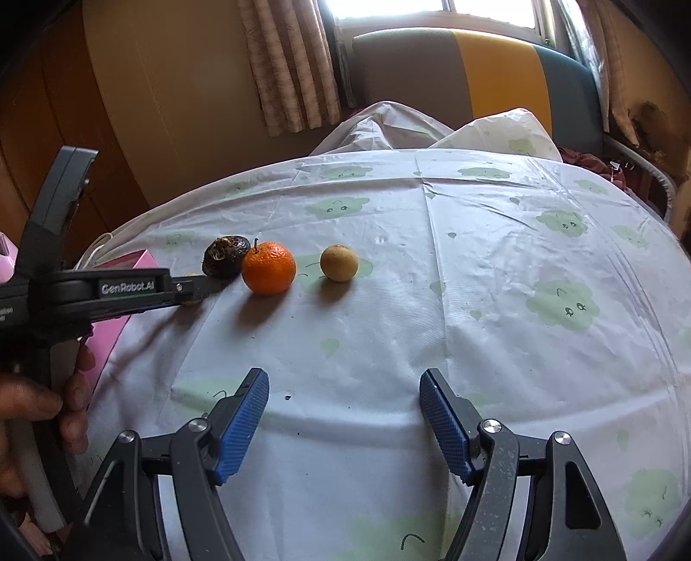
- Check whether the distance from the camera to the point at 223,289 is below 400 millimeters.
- Yep.
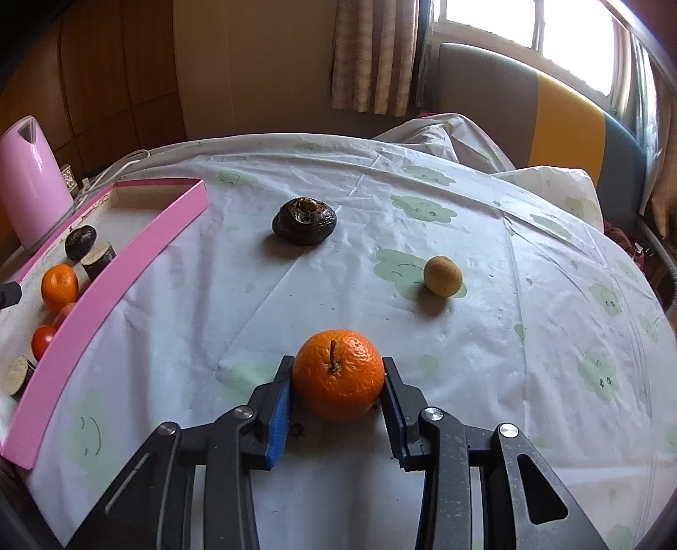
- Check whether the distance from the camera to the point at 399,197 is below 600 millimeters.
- Yep.
